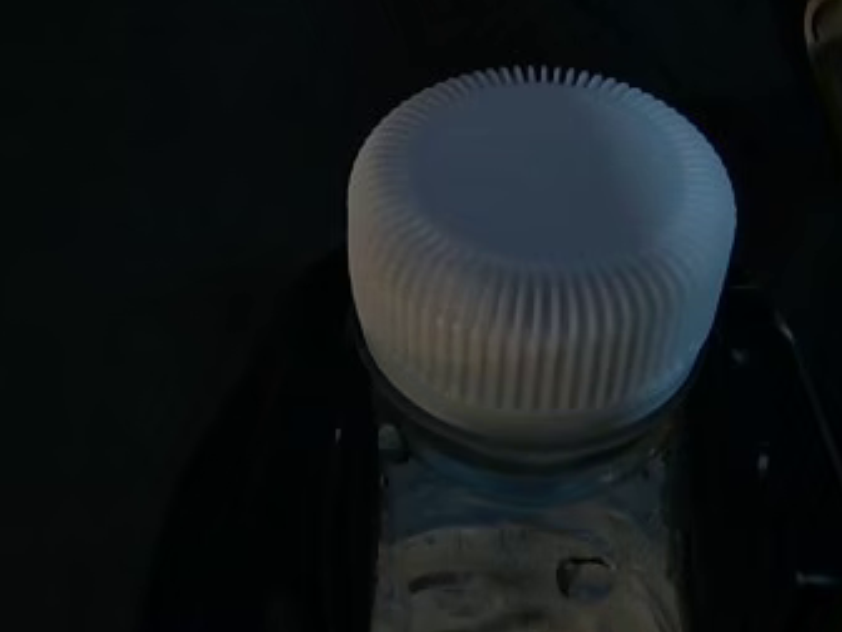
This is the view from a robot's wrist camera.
Planning a pinch grasp: is the white cap located at [540, 211] narrower than the 0.06 meters finger gap? (Y/N) Answer: Y
